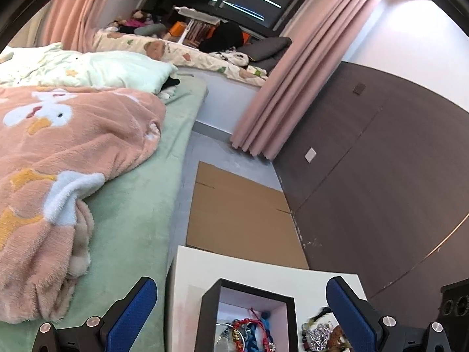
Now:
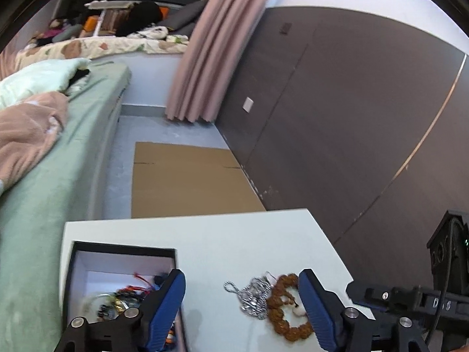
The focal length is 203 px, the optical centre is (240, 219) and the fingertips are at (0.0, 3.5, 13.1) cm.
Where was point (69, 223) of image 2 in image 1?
[180, 247]
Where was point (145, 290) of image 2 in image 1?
[256, 322]
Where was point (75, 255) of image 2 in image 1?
[220, 290]
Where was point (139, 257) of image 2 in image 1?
[262, 298]
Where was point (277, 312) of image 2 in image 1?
[333, 351]
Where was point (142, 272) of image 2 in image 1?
[255, 308]
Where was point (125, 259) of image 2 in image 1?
[251, 297]
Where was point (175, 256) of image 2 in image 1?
[293, 302]
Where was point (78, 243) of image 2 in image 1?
[222, 280]
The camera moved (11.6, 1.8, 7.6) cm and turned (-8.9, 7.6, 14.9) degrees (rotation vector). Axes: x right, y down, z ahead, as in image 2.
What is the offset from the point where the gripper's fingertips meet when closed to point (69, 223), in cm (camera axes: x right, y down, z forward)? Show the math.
Match in image 1: (180, 247)
Lens distortion: too large to triangulate
Depth by eye ≈ 19.8 cm
Right of the camera ≈ -22.8 cm
Down from the camera ≈ 0.6 cm
From the fingertips = (right, down, depth) - fingertips = (-22.8, 0.6, 19.8) - (0.0, 3.5, 13.1) = (-22.8, -2.9, 6.7) cm
Between the fingers? no
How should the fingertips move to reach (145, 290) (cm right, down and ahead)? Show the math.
Match in image 1: (256, 322)
Lens distortion: too large to triangulate
Depth by eye ≈ 18.5 cm
Right of the camera ≈ -9.9 cm
Down from the camera ≈ 7.4 cm
From the fingertips = (right, down, depth) - fingertips = (-9.9, 7.4, 18.5) - (0.0, 3.5, 13.1) = (-9.9, 3.9, 5.4) cm
Between the fingers? no
